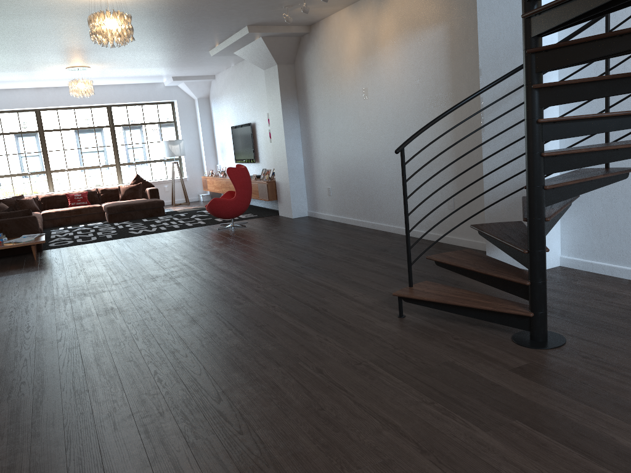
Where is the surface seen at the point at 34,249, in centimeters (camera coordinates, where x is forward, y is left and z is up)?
(758, 390, -18)

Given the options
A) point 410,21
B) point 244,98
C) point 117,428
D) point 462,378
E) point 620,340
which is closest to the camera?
point 117,428

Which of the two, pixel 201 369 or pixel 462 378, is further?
pixel 201 369

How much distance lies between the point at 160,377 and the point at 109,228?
7678mm

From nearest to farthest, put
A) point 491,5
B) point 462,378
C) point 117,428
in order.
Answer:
point 117,428
point 462,378
point 491,5

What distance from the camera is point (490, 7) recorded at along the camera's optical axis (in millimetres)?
4709

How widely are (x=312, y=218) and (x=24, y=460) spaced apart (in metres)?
6.84

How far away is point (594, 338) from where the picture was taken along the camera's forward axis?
127 inches

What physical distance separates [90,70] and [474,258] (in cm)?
926

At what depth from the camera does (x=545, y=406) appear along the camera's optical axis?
2.52 m

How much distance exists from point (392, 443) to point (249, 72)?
9.66 m

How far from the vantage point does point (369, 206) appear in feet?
25.0

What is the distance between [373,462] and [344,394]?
621mm

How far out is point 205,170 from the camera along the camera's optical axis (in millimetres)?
13918

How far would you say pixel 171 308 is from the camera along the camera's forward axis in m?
4.66

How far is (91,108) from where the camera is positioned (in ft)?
43.0

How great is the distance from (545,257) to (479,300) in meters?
0.55

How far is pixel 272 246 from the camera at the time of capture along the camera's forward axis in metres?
7.04

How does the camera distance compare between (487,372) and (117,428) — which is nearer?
(117,428)

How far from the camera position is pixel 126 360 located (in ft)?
11.7

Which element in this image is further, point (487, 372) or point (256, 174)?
point (256, 174)

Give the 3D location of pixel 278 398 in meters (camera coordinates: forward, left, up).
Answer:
(2.85, 0.19, -0.84)

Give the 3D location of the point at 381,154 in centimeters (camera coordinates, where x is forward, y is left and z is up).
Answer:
(714, -86, 107)
